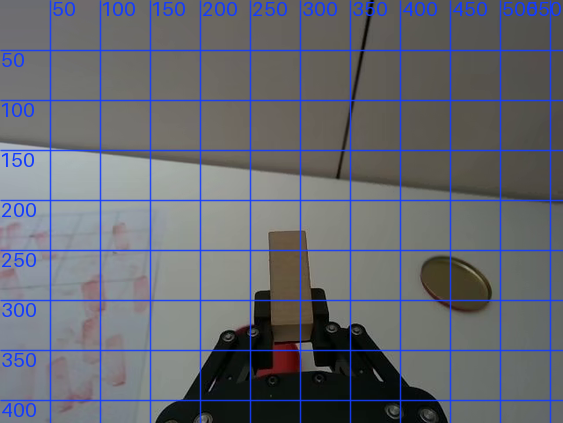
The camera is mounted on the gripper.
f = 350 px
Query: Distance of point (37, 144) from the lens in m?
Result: About 0.460 m.
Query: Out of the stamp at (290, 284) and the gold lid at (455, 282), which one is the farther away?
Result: The gold lid.
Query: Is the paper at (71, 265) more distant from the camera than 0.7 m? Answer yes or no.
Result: No.
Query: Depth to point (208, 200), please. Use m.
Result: About 0.399 m.
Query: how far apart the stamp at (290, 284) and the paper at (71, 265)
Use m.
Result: About 0.259 m.
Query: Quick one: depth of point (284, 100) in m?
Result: About 0.392 m.
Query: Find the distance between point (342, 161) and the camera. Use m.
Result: About 0.436 m.
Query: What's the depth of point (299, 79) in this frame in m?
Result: About 0.374 m.
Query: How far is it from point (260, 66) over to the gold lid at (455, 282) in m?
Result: About 0.297 m.
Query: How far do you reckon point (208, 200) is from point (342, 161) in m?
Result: About 0.173 m.
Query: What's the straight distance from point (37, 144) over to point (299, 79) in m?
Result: About 0.360 m.
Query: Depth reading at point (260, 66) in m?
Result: About 0.369 m.
